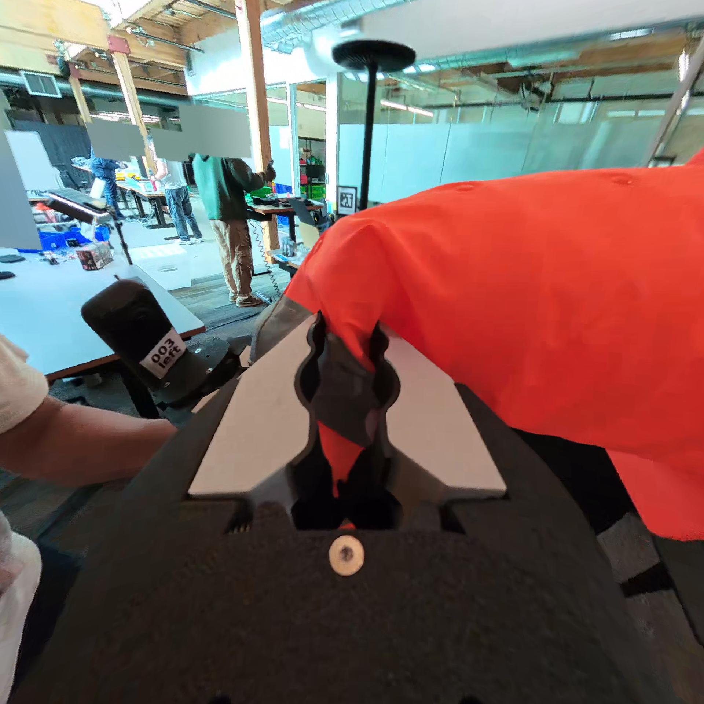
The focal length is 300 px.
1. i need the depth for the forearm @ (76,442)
33.3 centimeters.
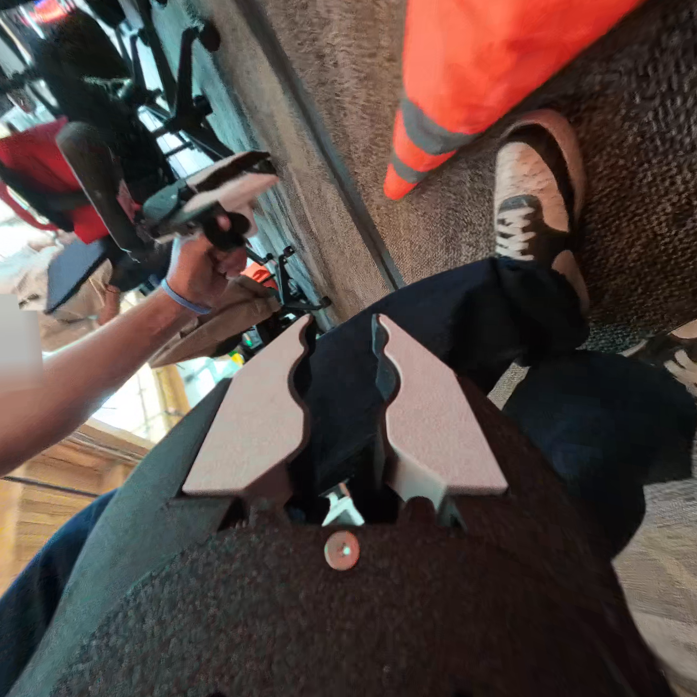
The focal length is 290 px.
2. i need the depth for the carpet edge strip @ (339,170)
77.9 centimeters.
